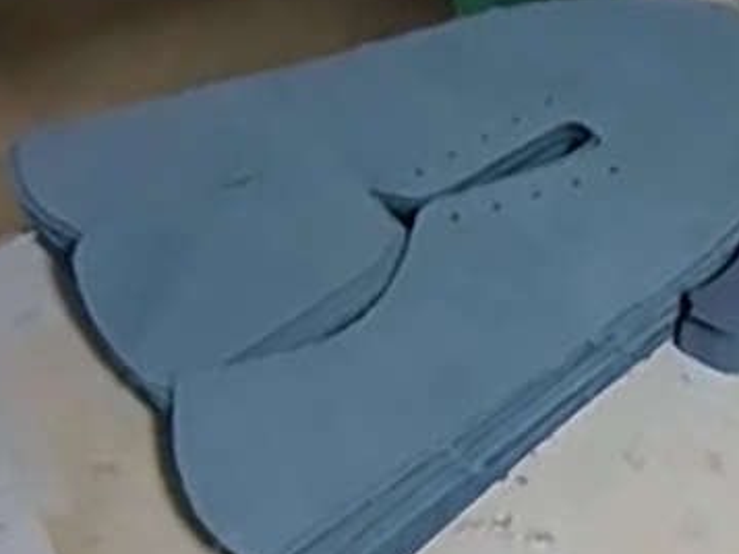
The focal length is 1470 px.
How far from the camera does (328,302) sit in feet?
1.67

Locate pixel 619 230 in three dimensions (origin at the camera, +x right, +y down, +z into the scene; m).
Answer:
(0.090, -0.017, 0.522)

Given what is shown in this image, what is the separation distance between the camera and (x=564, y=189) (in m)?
0.54

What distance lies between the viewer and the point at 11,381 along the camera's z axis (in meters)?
0.53

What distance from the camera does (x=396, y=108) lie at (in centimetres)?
56.1

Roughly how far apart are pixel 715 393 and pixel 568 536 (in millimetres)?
78

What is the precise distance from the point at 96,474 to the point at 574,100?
22.6 cm

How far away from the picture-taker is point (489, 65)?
57.4 centimetres

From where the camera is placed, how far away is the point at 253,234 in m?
0.53

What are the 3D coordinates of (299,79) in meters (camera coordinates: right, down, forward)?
(-0.027, -0.077, 0.582)

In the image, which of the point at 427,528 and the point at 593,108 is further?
the point at 593,108

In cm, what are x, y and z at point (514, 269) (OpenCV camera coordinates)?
(5.0, -0.3, 51.1)

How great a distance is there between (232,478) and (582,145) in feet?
0.62

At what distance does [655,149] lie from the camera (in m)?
0.55

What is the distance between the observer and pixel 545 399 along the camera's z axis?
0.49 metres

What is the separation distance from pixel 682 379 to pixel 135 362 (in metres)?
0.19

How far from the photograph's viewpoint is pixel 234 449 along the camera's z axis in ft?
1.57

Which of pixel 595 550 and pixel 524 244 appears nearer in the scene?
pixel 595 550

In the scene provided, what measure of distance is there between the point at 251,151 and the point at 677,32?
0.18 metres

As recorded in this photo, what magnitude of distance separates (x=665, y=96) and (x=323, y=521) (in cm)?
22.7
